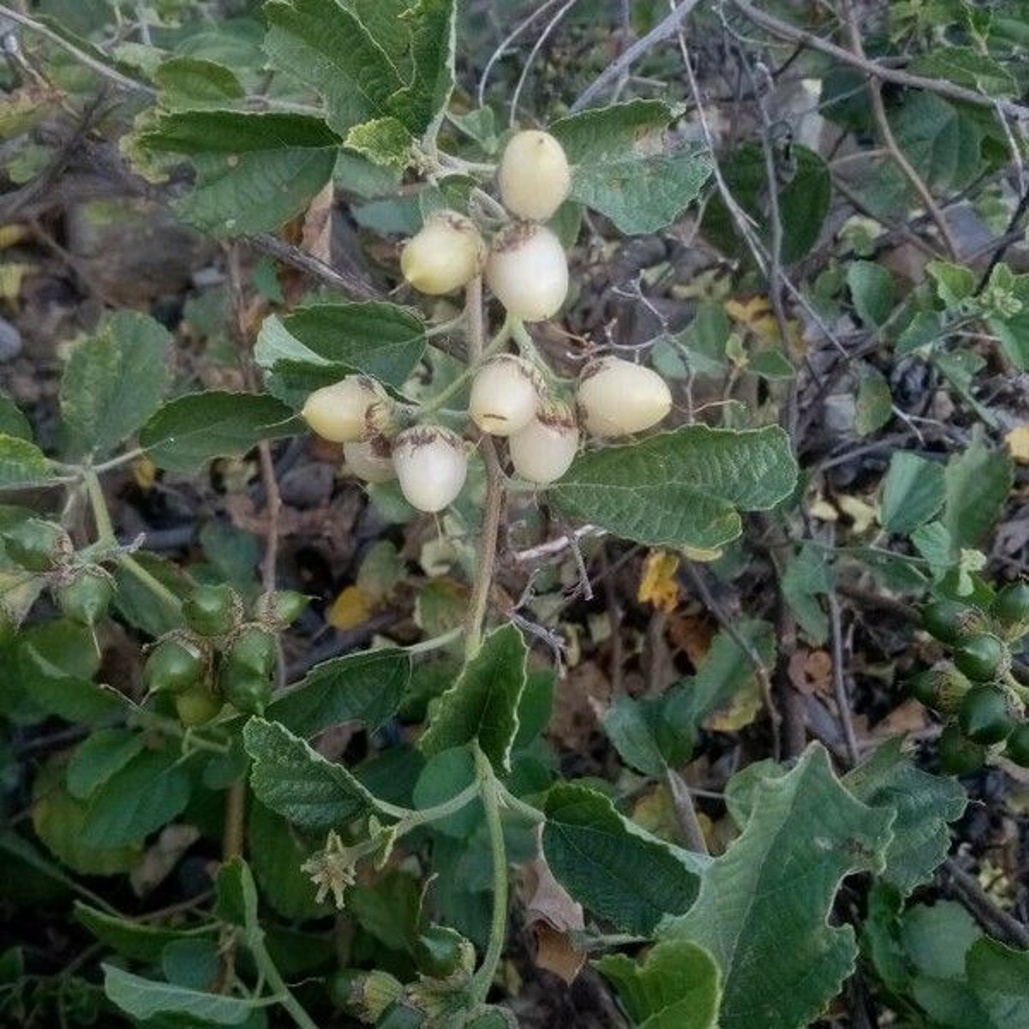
The green berry cluster at [220, 652] — depth? Use centimeters. Round it. Use a full sentence.
Relative to the camera, the green berry cluster at [220, 652] sits at a depth of 35cm.
closer to camera: pixel [167, 438] or the fruit cluster at [501, 374]? Use a full sentence.
In the comparison between pixel [167, 438] and the fruit cluster at [501, 374], the closer to the camera is the fruit cluster at [501, 374].
Length of the straight line joining the plant stem at [499, 875] and the green berry cluster at [220, 652]? Use centimeters. Round it. Use a full sentence.
Going straight from the plant stem at [499, 875] to the green berry cluster at [220, 652] covers 6cm.
What's the camera depth reading for the green leaf at [679, 484]? Use centimeters. Round it. Use a full sentence.
In camera coordinates, the green leaf at [679, 484] has a depth of 33cm.
Could you estimate how far the cream-colored fruit at [529, 271] is from the camera? Use centimeters. Round it. Use a full sentence.
The photo places the cream-colored fruit at [529, 271] at a depth of 31cm.
